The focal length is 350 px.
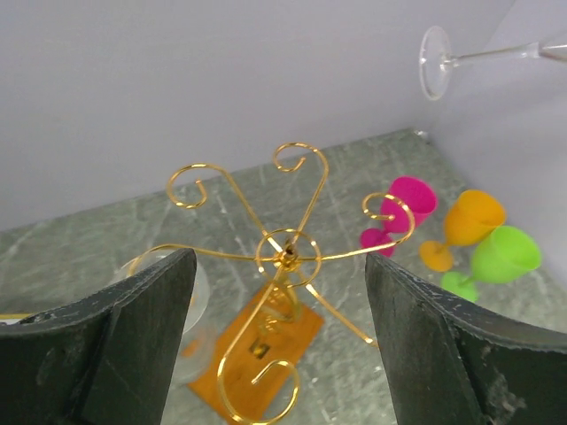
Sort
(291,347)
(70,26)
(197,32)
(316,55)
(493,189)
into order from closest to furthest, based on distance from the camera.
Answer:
(70,26)
(197,32)
(291,347)
(316,55)
(493,189)

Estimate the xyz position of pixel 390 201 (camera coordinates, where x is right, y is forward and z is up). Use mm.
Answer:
(185, 597, 23)

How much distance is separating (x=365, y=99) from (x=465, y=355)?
30.63 inches

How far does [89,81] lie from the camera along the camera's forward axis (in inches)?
18.61

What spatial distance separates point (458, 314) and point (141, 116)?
57.0 cm

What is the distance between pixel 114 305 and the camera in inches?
3.60

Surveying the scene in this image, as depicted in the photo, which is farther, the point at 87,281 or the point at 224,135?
the point at 224,135

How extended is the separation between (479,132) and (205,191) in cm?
68.0

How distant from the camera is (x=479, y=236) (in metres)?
0.595

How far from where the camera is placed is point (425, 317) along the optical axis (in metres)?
0.095

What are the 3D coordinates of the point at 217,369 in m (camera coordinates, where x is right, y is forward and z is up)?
(-0.097, 0.513, -0.230)

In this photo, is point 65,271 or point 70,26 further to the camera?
point 65,271

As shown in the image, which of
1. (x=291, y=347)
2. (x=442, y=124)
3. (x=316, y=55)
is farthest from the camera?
(x=442, y=124)

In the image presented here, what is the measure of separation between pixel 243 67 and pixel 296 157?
298 mm

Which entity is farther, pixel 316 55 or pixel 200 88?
pixel 316 55

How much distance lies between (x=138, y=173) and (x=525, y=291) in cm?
81.5

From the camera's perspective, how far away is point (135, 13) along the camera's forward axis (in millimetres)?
432

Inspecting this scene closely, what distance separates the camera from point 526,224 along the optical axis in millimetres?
812

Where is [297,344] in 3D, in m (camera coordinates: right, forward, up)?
(0.024, 0.556, -0.209)

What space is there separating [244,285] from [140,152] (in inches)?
11.80

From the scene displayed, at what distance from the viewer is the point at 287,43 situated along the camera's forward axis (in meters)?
0.570

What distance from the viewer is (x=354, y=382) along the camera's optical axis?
0.555 m

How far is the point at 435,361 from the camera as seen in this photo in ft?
0.291
